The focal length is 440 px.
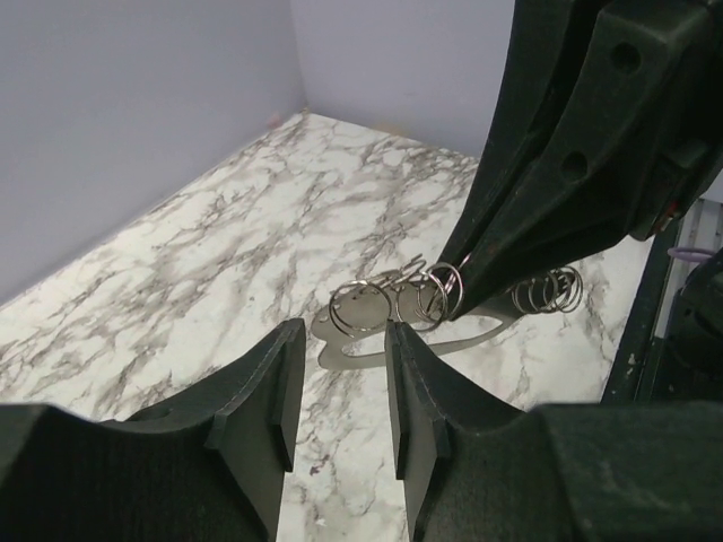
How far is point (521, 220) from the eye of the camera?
0.151 metres

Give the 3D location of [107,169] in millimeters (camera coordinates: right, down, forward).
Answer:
(-388, -161, 662)

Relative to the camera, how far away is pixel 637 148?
136 millimetres

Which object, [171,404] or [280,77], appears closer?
[171,404]

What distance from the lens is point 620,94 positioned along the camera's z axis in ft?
0.370

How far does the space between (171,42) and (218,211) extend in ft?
0.865

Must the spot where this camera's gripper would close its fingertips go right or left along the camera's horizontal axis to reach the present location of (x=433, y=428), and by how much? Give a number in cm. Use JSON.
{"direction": "right", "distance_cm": 1.7}

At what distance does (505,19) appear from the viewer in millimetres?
649

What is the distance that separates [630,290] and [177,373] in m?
0.562

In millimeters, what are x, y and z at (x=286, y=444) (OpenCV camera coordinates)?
(-21, 44, 115)

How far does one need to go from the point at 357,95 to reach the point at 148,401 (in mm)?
679

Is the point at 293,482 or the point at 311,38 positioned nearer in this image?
the point at 293,482

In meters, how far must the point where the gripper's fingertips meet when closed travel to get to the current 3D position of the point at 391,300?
0.027

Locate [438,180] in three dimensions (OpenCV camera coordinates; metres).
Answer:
(0.124, -0.163, 0.747)

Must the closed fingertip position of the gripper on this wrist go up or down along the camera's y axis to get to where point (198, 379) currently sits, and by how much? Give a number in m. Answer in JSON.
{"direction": "down", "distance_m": 0.099}

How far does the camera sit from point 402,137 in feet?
2.792

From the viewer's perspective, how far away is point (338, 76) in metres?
0.882

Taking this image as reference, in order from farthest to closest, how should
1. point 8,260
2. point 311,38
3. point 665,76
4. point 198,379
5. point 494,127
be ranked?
point 311,38 → point 8,260 → point 198,379 → point 494,127 → point 665,76

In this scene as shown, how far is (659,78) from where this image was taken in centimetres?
10.4

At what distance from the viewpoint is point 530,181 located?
5.69 inches

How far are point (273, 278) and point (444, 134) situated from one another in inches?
17.37

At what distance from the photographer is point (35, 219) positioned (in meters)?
0.604

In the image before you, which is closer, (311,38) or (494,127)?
(494,127)

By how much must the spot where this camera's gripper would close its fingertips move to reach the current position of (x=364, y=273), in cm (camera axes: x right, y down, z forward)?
(0.5, -2.3, 45.4)

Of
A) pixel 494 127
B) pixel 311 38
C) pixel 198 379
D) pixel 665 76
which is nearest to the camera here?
pixel 665 76

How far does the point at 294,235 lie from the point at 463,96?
38.4 cm

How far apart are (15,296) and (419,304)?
0.674 meters
